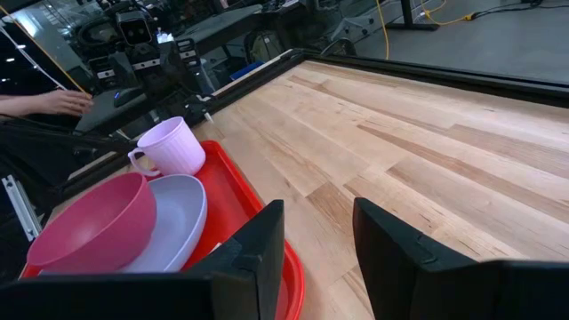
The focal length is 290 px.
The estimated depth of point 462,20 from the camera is 277.4 cm.
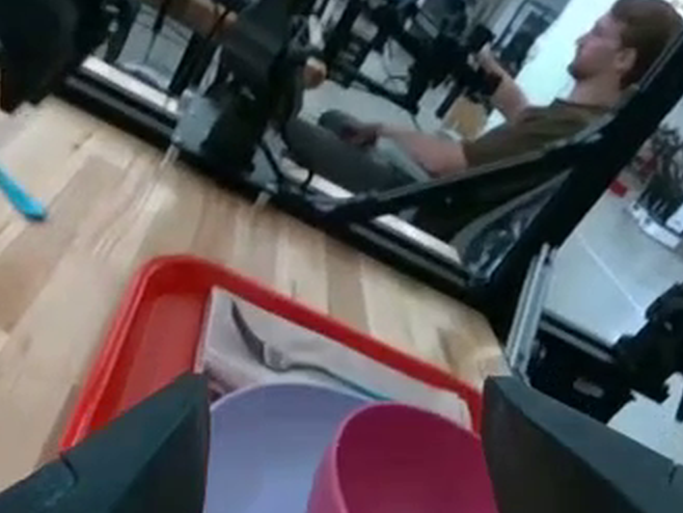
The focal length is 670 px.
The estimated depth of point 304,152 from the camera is 79.7 cm.
